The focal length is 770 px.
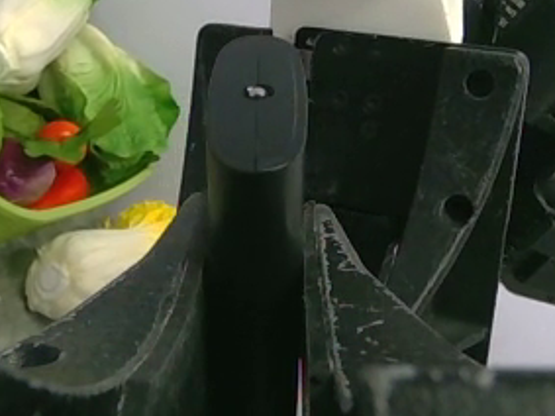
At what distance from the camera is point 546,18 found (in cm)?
25.7

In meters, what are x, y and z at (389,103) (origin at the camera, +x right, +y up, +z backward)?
(0.031, 0.029, -0.213)

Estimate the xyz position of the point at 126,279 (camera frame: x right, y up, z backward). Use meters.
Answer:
(-0.020, -0.009, -0.103)

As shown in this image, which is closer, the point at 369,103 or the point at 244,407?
the point at 244,407

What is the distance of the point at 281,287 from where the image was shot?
10.5 cm

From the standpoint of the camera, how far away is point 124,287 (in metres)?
0.101

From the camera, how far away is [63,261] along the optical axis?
60.6 centimetres

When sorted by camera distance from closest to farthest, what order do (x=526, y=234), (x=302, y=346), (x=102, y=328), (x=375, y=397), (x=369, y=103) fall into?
(x=375, y=397) → (x=102, y=328) → (x=302, y=346) → (x=369, y=103) → (x=526, y=234)

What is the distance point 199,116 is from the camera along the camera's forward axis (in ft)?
0.739

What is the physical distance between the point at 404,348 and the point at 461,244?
4.51 inches

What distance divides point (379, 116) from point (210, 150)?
125 mm

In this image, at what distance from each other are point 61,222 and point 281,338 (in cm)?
63.8

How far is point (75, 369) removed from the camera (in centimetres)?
7.4

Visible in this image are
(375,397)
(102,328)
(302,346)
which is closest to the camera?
(375,397)

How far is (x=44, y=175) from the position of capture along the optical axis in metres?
0.635

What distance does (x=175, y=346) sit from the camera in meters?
0.086

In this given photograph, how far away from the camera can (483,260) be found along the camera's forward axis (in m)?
0.207

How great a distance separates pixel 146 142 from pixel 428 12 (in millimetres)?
581

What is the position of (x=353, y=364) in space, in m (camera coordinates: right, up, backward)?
(0.008, -0.015, -0.077)

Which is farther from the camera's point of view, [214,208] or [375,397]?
[214,208]

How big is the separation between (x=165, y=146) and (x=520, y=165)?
53.8cm

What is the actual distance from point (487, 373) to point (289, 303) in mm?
73

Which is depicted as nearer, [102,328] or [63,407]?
[63,407]
